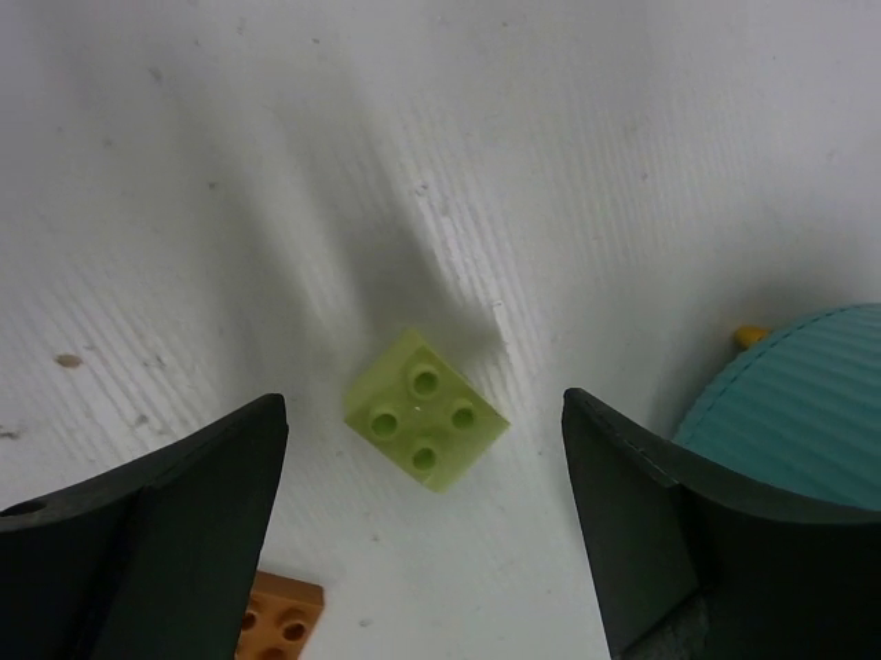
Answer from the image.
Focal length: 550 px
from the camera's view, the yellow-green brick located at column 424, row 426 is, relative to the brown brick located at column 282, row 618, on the right.
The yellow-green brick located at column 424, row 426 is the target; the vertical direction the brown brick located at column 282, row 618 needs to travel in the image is up.
